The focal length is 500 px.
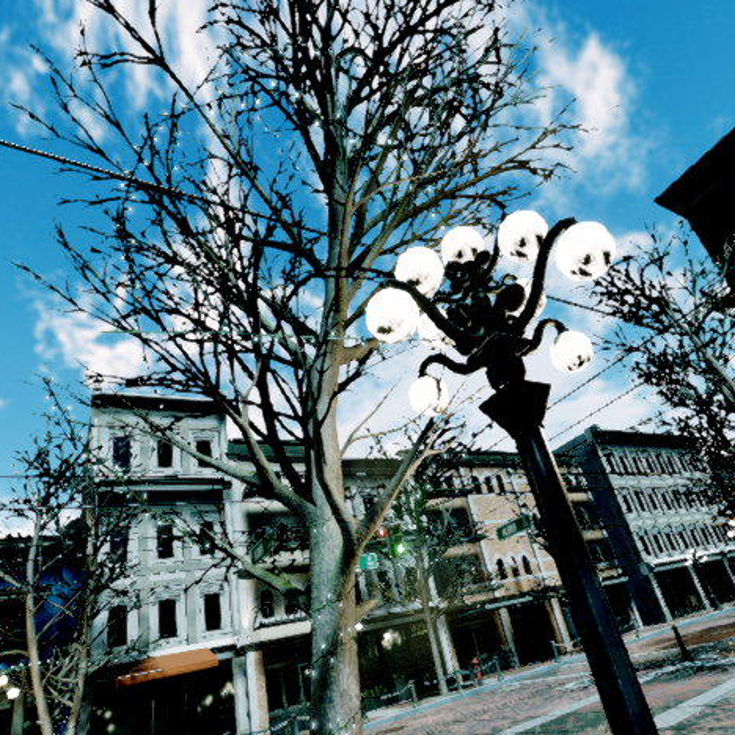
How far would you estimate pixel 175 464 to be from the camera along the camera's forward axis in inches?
865

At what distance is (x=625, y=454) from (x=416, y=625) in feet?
75.7

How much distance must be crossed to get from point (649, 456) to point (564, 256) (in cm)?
4276

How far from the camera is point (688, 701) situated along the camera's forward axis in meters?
7.62

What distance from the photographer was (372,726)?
14.9 meters

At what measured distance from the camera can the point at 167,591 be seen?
19.0 meters

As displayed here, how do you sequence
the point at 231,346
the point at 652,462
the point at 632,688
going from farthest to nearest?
1. the point at 652,462
2. the point at 231,346
3. the point at 632,688

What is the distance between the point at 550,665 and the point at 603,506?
17608mm

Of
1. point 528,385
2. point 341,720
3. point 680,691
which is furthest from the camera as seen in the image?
point 680,691

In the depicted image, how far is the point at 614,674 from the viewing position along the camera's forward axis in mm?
1720

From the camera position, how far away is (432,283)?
2.55 metres

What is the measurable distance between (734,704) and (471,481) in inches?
822

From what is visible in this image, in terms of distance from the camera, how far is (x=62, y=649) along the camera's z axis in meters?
16.4

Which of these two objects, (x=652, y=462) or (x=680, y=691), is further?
(x=652, y=462)

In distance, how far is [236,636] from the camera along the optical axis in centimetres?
1880

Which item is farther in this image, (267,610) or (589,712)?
(267,610)

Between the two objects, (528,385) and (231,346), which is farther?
(231,346)

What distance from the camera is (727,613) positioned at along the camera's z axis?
25271mm

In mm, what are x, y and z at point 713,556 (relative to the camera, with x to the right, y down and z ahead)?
(26088, 14288, 34539)

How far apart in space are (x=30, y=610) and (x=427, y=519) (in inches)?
653

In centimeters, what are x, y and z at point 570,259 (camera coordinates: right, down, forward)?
(87, -45, 213)

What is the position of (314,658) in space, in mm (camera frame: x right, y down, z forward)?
(-336, 1889, 3103)

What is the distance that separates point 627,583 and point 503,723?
26.9 m
